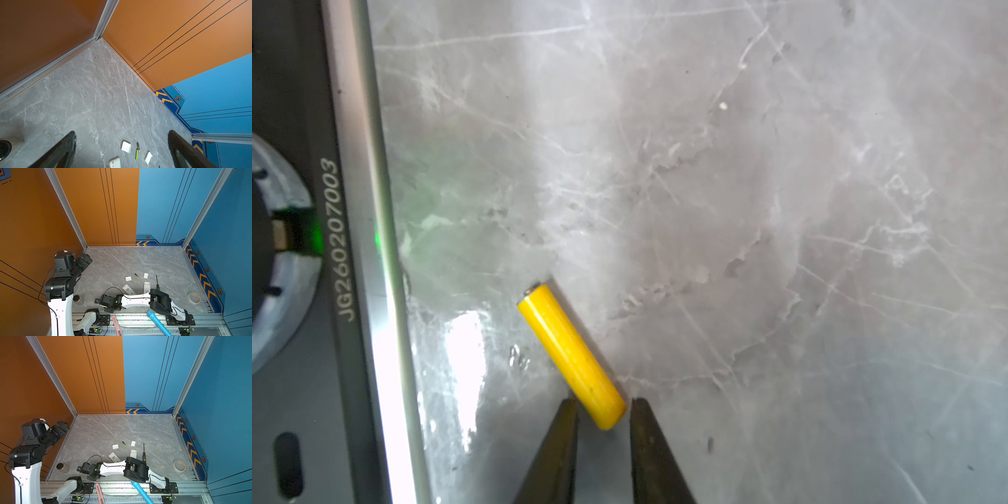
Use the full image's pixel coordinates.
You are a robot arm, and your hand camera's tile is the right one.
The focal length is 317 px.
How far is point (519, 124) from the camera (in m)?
0.103
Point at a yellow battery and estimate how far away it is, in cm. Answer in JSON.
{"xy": [570, 354], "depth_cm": 9.5}
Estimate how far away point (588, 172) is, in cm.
10.5
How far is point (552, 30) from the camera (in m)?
0.107
